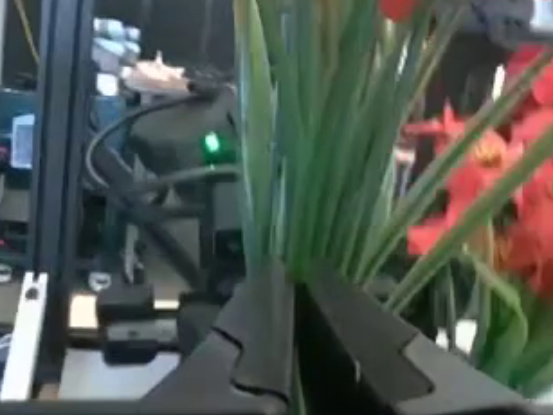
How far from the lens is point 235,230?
32.8cm

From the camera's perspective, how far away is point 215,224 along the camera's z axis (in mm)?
337

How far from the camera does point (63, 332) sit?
519mm

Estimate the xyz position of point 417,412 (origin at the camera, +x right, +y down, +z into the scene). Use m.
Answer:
(0.013, 0.019, 0.057)

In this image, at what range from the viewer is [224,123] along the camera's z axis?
0.390 meters

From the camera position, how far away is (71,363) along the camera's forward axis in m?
0.533

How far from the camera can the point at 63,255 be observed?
0.498 m

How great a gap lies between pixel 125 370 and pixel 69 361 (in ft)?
0.173

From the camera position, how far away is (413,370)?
6.6 centimetres

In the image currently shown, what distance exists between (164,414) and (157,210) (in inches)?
14.63

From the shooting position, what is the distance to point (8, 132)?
7.607 ft

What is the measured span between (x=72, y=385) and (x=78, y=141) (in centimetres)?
21.5

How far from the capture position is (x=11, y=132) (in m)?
2.318

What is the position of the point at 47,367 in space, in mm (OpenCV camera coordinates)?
(-203, 141, 509)

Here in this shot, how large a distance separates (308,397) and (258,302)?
18 mm

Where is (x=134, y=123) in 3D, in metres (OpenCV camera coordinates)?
(-0.102, -0.060, 0.405)

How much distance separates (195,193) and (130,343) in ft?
0.336
